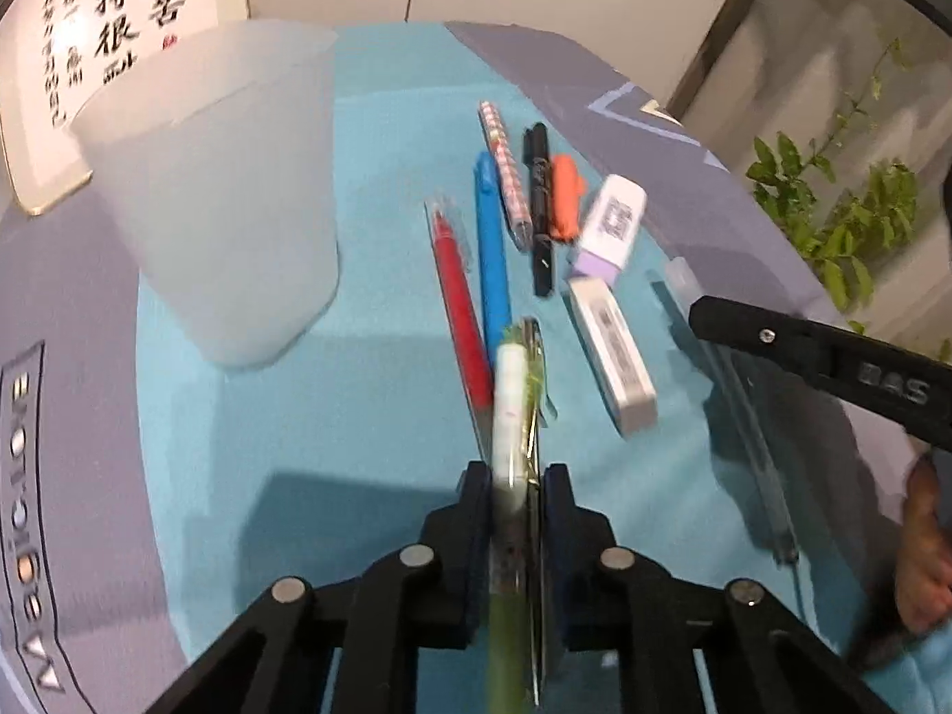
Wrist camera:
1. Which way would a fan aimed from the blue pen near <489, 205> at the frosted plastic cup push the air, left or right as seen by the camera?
Left
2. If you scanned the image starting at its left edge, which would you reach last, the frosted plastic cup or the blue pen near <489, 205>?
The blue pen
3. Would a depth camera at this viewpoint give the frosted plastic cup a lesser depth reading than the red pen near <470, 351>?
Yes
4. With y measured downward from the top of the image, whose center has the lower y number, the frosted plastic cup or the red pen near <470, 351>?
The frosted plastic cup
